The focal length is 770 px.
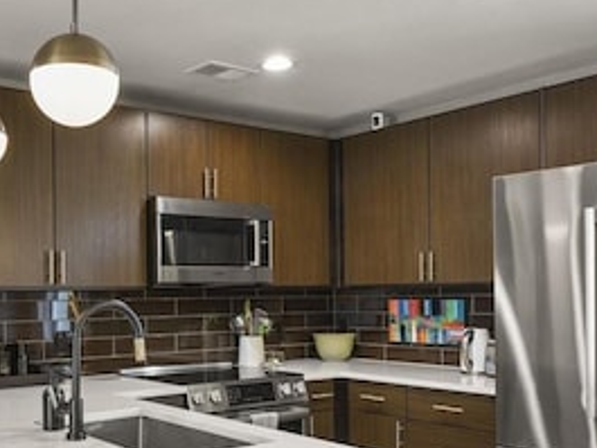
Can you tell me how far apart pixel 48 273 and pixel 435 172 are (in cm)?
205

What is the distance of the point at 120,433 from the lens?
252 cm

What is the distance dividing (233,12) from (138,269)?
1365 mm

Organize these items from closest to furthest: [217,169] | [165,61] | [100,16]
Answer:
[100,16] → [165,61] → [217,169]

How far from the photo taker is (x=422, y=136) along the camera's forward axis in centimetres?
427

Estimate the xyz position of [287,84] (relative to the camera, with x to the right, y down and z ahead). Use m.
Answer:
(-0.07, -0.67, 3.88)

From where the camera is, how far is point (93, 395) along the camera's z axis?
9.74ft

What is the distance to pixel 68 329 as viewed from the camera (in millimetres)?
3609

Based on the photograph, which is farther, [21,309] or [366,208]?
[366,208]

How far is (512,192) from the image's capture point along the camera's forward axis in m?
3.24

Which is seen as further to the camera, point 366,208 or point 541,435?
point 366,208

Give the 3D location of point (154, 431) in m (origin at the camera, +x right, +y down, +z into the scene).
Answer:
(-0.49, 0.70, 2.51)

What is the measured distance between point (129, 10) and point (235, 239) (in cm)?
154

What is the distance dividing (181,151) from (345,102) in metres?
0.96

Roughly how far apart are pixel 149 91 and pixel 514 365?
213cm

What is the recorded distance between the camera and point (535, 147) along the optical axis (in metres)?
3.76

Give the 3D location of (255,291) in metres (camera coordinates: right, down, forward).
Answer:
(-0.26, 0.40, 4.56)

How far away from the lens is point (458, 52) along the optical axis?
3.53 m

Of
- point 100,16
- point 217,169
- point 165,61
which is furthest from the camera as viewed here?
point 217,169

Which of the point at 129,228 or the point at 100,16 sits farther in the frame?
the point at 129,228

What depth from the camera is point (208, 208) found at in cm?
388

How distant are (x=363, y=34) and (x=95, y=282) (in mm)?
1573

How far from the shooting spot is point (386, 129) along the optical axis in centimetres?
444
